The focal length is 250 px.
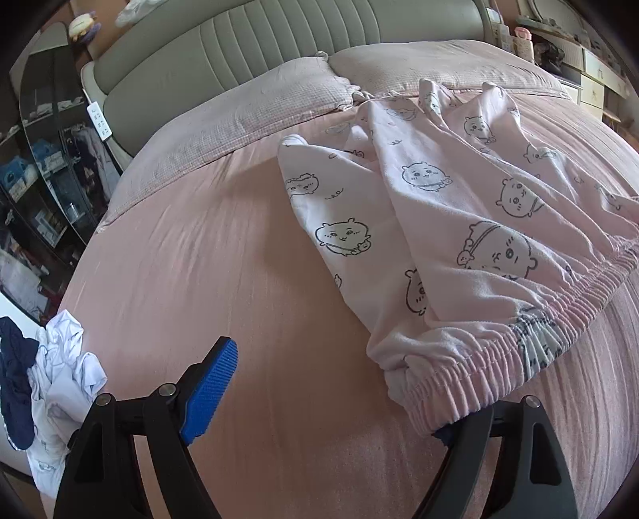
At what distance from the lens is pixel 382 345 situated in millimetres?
102

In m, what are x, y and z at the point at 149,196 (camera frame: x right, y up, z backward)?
(-0.371, 0.173, -0.441)

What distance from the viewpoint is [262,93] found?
1.340ft

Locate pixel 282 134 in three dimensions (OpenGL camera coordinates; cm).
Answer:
(-5.6, 23.7, -37.0)

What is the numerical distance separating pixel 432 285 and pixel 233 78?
0.82 m

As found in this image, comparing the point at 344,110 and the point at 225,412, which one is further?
the point at 344,110

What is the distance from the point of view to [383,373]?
122 millimetres

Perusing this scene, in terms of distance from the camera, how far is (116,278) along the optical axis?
28.2 cm

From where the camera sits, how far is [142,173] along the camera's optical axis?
0.44m

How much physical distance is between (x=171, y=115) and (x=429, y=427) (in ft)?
3.15

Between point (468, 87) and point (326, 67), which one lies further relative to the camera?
point (326, 67)

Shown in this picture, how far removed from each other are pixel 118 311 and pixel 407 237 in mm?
322

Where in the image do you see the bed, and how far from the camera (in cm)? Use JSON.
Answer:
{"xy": [240, 248], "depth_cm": 22.2}

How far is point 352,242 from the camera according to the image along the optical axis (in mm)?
172

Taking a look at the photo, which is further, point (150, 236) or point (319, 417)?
point (150, 236)

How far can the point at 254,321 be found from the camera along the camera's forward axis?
16.8cm

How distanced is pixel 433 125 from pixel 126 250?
47.5 cm

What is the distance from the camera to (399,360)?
0.09m
